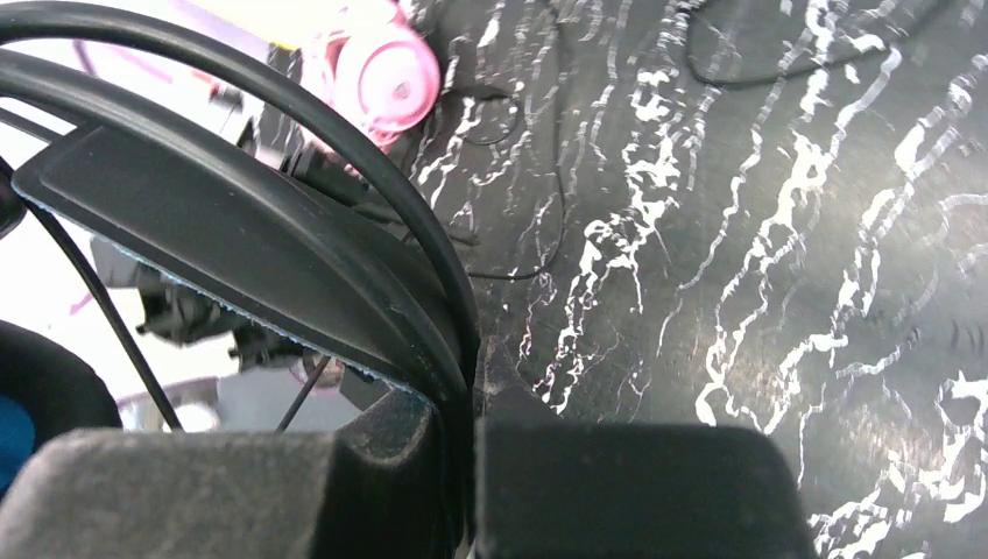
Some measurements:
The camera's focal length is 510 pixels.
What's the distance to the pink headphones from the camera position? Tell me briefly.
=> Around 47.7 centimetres.
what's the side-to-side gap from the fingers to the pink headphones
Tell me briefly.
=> Best guess: 10.7 centimetres left.
